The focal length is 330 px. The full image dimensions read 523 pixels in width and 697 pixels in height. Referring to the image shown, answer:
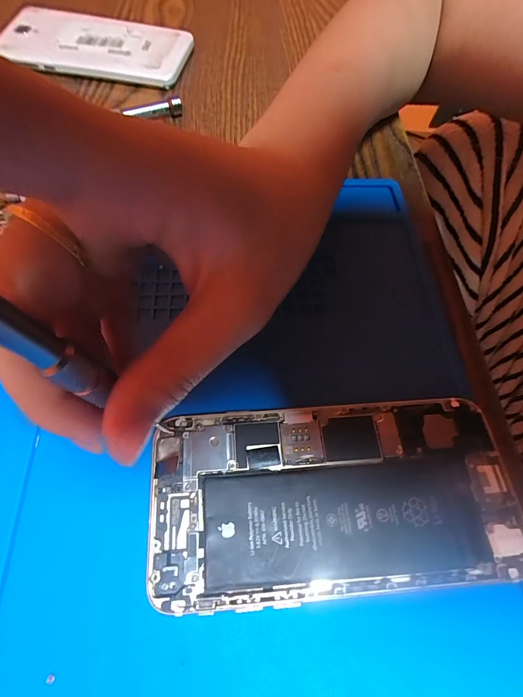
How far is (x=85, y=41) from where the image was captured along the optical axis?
0.257 meters

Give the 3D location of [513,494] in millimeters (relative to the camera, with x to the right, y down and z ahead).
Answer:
(95, 56, 125)

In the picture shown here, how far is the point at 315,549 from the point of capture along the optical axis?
114 millimetres

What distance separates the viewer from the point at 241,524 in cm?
11.7

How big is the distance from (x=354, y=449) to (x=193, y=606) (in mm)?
79

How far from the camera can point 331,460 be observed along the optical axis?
129 millimetres

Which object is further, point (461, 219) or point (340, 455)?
point (461, 219)

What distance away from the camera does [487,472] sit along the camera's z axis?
13.0 centimetres

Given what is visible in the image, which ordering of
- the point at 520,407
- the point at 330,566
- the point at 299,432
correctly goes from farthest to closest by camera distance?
the point at 520,407 > the point at 299,432 > the point at 330,566

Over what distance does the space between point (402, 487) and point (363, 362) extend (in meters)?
0.058

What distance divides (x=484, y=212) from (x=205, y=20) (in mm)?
294

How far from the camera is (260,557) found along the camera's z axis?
112 mm

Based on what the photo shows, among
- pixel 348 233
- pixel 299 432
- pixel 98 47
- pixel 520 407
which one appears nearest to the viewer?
pixel 299 432

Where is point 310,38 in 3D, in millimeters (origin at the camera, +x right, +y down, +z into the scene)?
(44, -279, 309)

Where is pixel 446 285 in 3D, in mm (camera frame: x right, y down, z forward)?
(98, -32, 178)

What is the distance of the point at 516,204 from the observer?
0.856 feet

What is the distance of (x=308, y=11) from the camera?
12.93 inches

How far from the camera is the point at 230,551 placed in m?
0.112

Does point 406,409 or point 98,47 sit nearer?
point 406,409

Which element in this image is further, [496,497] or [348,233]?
[348,233]

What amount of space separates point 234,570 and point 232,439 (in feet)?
0.146

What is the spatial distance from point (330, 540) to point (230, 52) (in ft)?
1.175

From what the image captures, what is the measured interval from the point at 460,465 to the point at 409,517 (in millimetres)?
30
